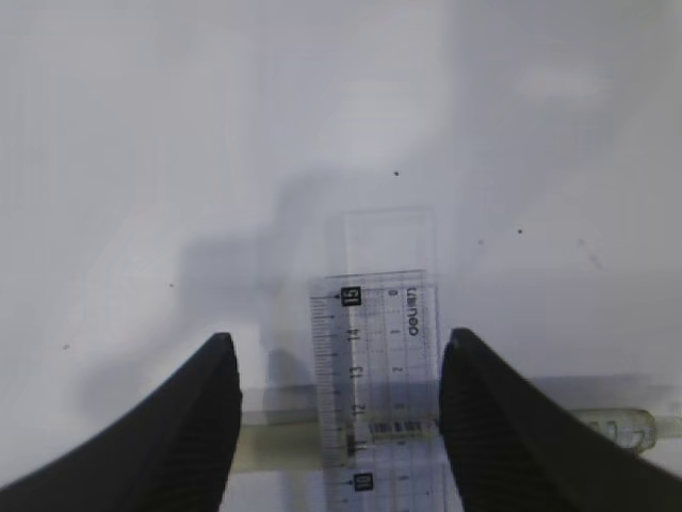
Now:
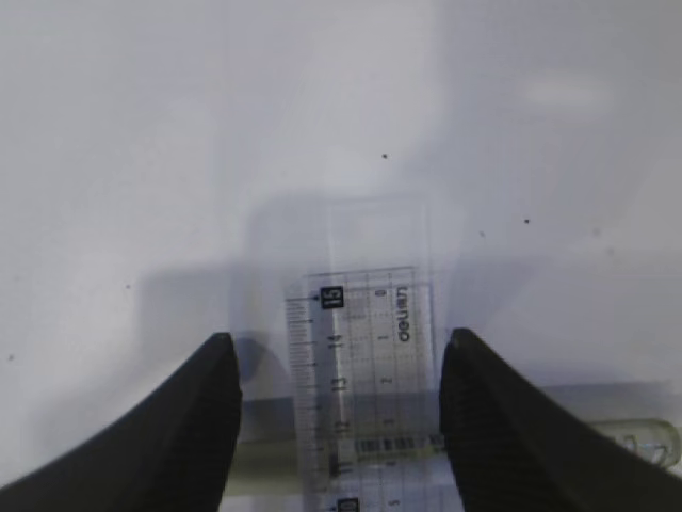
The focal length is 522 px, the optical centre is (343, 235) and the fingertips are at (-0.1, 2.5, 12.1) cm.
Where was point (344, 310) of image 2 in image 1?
[361, 307]
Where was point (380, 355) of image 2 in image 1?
[393, 347]
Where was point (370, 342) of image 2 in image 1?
[383, 336]
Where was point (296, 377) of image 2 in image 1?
[319, 365]
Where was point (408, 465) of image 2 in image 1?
[416, 445]
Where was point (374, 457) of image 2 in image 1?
[386, 437]
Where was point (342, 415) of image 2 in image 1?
[359, 399]
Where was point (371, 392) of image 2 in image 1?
[384, 379]
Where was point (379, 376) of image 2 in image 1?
[392, 365]
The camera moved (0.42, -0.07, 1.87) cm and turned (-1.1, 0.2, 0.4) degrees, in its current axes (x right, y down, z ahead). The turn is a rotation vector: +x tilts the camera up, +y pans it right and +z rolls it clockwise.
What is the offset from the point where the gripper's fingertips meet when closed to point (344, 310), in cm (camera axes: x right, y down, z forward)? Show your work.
Same point in image 1: (361, 307)
Lens distortion: small
Without the rotation = (361, 307) rotated by (1.1, -0.2, -0.4) degrees = (360, 297)
Shift in x = 360 − 344 = 16 px
Pixels from centre = 360 − 343 = 17 px
Depth = (focal length × move right − pixels from centre × move ahead) ÷ shift = (522 × 0.42 − 17 × 1.87) ÷ 16 = (219.24 − 31.79) ÷ 16 = 187.45 ÷ 16 = 11.7 cm
Right of the camera = (x − centre x) × depth ÷ focal length = (344 − 343) × 11.7 ÷ 522 = 0.0 cm
Down from the camera = (y − centre y) × depth ÷ focal length = (310 − 235) × 11.7 ÷ 522 = 1.7 cm
Offset = (right, down, depth) − fingertips = (0.0, 1.7, 11.7) − (-0.1, 2.5, 12.1) = (0.1, -0.8, -0.4) cm
Between the fingers? yes
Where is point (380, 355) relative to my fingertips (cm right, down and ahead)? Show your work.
Same point in image 1: (393, 347)
Lens distortion: small
Without the rotation = (393, 347) rotated by (1.1, -0.2, -0.4) degrees = (392, 336)
Shift in y = 336 − 355 = -19 px
Pixels from centre = 336 − 235 = 101 px
Depth = (focal length × move down − pixels from centre × move ahead) ÷ shift = (522 × (-0.07) − 101 × 1.87) ÷ (-19) = (-36.54 − 188.87) ÷ (-19) = -225.41 ÷ (-19) = 11.9 cm
Right of the camera = (x − centre x) × depth ÷ focal length = (380 − 343) × 11.9 ÷ 522 = 0.8 cm
Down from the camera = (y − centre y) × depth ÷ focal length = (355 − 235) × 11.9 ÷ 522 = 2.7 cm
Offset = (right, down, depth) − fingertips = (0.8, 2.7, 11.9) − (-0.1, 2.5, 12.1) = (0.9, 0.2, -0.2) cm
Between the fingers? yes
